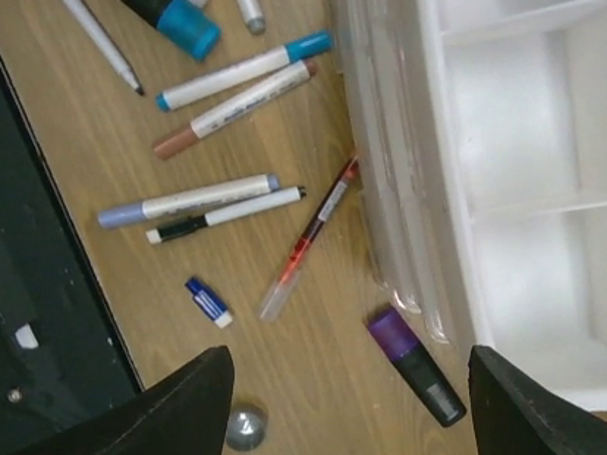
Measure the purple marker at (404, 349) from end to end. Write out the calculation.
Actual size ≈ 10.9 cm
Opposite edges: (375, 311), (458, 421)
Apparent size = √((458 - 375)² + (421 - 311)²) = 138 px
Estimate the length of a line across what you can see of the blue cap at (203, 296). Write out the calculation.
Actual size ≈ 4.1 cm
Opposite edges: (188, 280), (228, 323)
Apparent size = √((228 - 188)² + (323 - 280)²) = 59 px
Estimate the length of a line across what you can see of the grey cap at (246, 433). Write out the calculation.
Actual size ≈ 3.5 cm
Opposite edges: (243, 451), (251, 404)
Apparent size = √((251 - 243)² + (451 - 404)²) = 48 px
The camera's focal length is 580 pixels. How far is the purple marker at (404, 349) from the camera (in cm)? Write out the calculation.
Depth = focal length × actual size / apparent size = 580 × 10.9 / 138 = 45.8 cm
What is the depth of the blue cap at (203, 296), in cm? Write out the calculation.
Depth = focal length × actual size / apparent size = 580 × 4.1 / 59 = 40.3 cm
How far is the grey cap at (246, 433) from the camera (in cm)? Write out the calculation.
Depth = focal length × actual size / apparent size = 580 × 3.5 / 48 = 42.3 cm
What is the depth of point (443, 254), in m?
0.223
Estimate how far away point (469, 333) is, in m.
0.211
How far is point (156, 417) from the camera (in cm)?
9.9
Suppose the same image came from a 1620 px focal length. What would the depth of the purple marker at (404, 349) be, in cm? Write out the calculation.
Depth = focal length × actual size / apparent size = 1620 × 10.9 / 138 = 128.0 cm
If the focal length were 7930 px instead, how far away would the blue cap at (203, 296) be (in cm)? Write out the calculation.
Depth = focal length × actual size / apparent size = 7930 × 4.1 / 59 = 551.1 cm
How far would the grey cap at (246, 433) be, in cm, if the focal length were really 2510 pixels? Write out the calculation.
Depth = focal length × actual size / apparent size = 2510 × 3.5 / 48 = 183.0 cm
